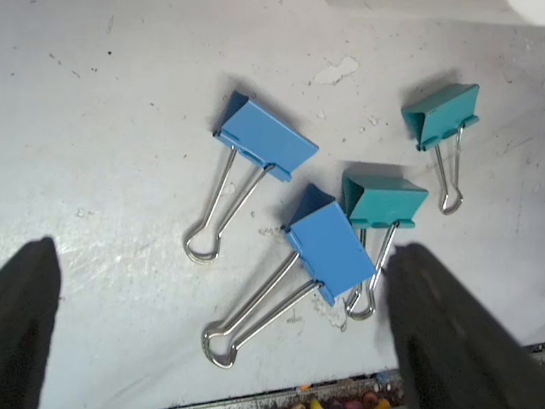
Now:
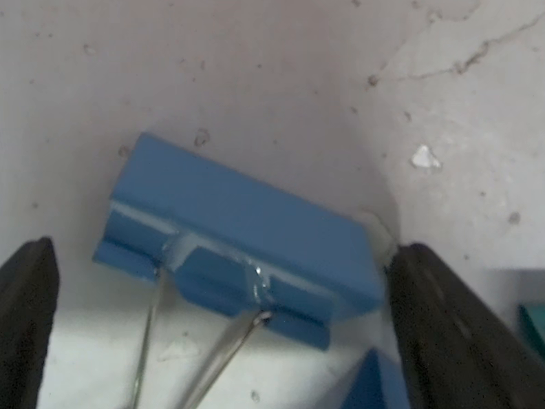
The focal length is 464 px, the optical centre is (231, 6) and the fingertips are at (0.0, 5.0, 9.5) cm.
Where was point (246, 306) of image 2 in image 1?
[269, 156]
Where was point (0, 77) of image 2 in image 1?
[184, 59]
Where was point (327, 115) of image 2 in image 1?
[295, 93]
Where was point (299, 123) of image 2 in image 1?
[286, 95]
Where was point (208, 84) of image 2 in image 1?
[259, 75]
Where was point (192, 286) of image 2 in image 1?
[251, 147]
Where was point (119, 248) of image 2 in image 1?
[224, 132]
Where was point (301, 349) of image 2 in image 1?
[279, 183]
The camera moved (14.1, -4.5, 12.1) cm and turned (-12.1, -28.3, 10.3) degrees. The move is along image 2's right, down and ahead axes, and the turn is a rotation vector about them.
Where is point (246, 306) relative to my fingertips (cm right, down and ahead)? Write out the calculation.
Same point in image 1: (269, 156)
Lens distortion: small
With the camera's turn undone = (269, 156) rotated by (12.1, 28.3, -10.3) degrees = (546, 37)
Parallax in x = 546 - 246 = 300 px
Pixels from centre = 546 - 231 = 315 px
Depth = (focal length * move right - pixels from centre * move ahead) / parallax = (464 * 14.1 - 315 * 12.1) / 300 = (6542.4 - 3811.5) / 300 = 2730.9 / 300 = 9.1 cm
Right of the camera: about 0.3 cm
Down from the camera: about 5.5 cm
Offset = (right, down, depth) - fingertips = (0.3, 5.5, 9.1) - (0.0, 5.0, 9.5) = (0.3, 0.5, -0.4) cm
Between the fingers? yes
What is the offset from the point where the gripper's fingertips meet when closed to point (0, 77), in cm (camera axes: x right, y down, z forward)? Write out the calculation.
Same point in image 1: (184, 59)
Lens distortion: small
With the camera's turn undone = (184, 59) rotated by (12.1, 28.3, -10.3) degrees = (425, -55)
Parallax in x = 425 - 0 = 425 px
Pixels from centre = 425 - 231 = 194 px
Depth = (focal length * move right - pixels from centre * move ahead) / parallax = (464 * 14.1 - 194 * 12.1) / 425 = (6542.4 - 2347.4) / 425 = 4195 / 425 = 9.9 cm
Right of the camera = (x - centre x) * depth / focal length = (0 - 231) * 9.9 / 464 = -4.9 cm
Down from the camera = (y - centre y) * depth / focal length = (77 - 6) * 9.9 / 464 = 1.5 cm
Offset = (right, down, depth) - fingertips = (-4.9, 1.5, 9.9) - (0.0, 5.0, 9.5) = (-4.9, -3.5, 0.4) cm
Between the fingers? no
